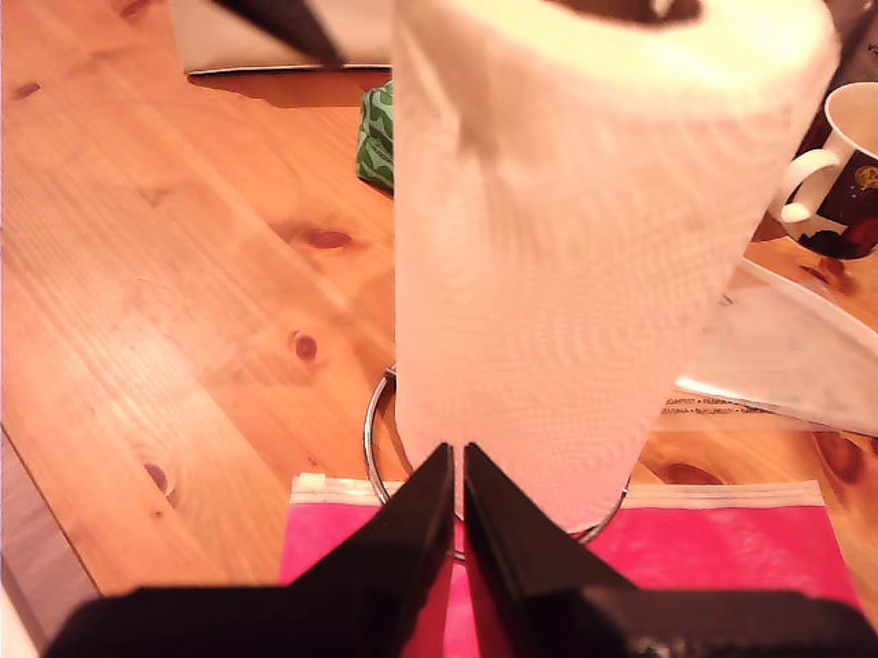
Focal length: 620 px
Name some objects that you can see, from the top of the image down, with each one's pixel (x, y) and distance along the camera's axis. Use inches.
1. green patterned pouch: [375, 165], 16.1 in
2. black and white mug: [826, 200], 14.8 in
3. metal paper towel holder: [383, 388], 13.1 in
4. pink plastic bag: [781, 536], 11.5 in

